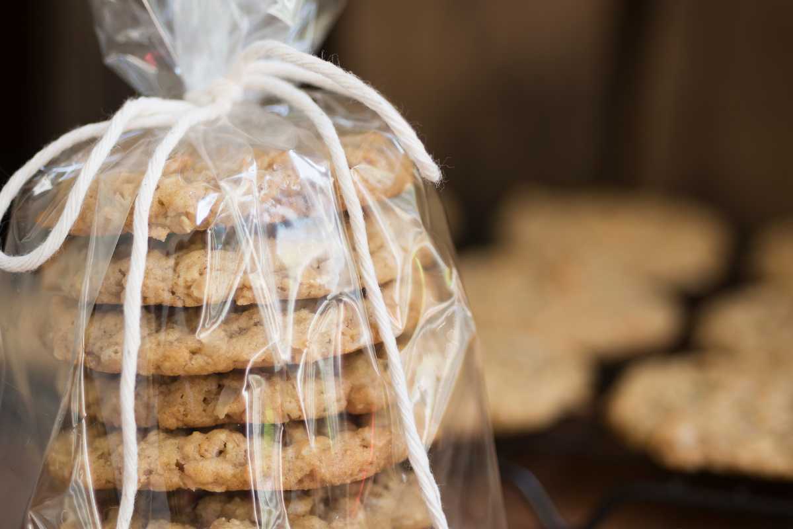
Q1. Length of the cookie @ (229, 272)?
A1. 7.3cm

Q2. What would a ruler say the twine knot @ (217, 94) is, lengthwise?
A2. 1.2cm

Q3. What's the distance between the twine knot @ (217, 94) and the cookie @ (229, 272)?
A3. 4.2cm

